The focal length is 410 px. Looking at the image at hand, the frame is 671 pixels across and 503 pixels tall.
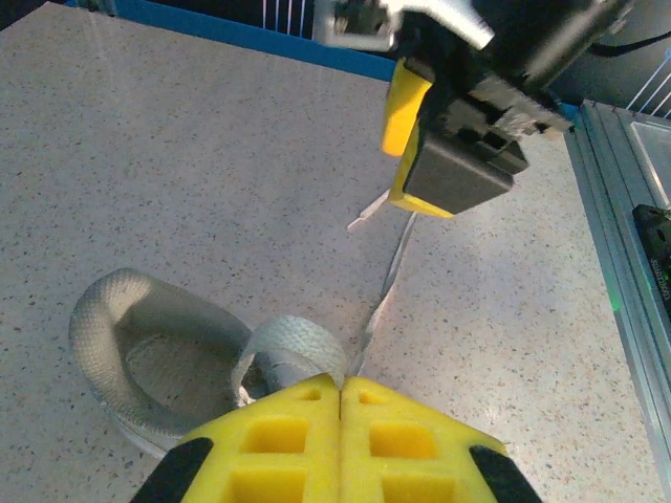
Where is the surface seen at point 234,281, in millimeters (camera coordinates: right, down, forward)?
(-80, 24, 323)

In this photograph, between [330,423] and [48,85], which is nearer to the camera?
[330,423]

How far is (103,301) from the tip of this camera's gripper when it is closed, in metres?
0.136

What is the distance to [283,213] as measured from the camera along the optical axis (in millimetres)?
375

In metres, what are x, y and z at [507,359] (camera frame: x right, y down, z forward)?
(0.135, 0.085, 0.317)

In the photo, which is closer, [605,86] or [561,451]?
[561,451]

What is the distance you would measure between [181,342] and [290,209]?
16.3cm

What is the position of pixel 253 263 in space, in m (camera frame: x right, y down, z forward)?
(-0.068, 0.010, 0.336)

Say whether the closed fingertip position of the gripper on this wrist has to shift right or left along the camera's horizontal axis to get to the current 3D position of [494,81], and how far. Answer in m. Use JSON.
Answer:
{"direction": "right", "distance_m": 0.064}

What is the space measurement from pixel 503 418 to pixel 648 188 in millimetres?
377

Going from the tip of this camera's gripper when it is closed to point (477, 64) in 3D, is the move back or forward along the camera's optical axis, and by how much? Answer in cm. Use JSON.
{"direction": "forward", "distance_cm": 7.8}

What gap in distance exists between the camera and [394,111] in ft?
0.854

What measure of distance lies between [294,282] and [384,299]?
0.244ft

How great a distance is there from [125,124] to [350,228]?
258 mm

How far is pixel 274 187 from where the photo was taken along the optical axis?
0.393m

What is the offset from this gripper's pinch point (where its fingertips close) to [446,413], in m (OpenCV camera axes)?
(0.076, 0.080, 0.191)

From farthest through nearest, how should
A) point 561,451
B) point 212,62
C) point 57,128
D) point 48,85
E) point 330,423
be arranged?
1. point 212,62
2. point 48,85
3. point 57,128
4. point 561,451
5. point 330,423

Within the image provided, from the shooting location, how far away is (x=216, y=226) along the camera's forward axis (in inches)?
13.91

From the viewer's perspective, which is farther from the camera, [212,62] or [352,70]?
[352,70]

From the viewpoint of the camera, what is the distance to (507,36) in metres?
0.181

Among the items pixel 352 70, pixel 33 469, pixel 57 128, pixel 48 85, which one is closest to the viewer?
pixel 33 469

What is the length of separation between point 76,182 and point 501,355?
1.281 feet

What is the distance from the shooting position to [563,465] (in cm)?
27.4

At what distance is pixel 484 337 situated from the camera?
1.067 ft

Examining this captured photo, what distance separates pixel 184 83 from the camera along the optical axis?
0.474 m

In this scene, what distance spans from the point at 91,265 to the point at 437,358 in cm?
27.5

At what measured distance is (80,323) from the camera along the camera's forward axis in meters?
0.172
